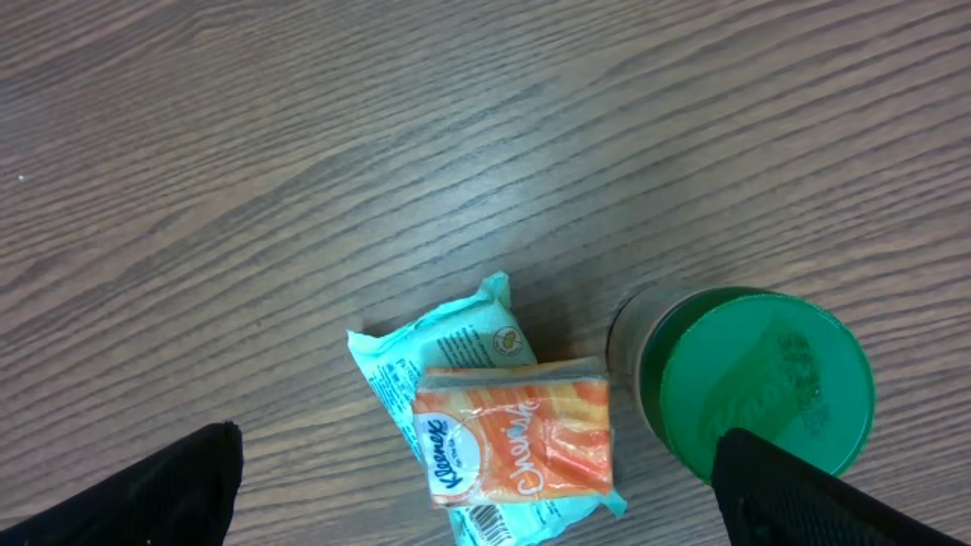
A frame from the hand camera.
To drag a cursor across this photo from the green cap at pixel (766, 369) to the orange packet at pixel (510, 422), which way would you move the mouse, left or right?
left

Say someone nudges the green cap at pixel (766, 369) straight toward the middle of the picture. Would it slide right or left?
left

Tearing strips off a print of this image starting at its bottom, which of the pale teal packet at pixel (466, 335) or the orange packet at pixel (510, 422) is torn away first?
the orange packet

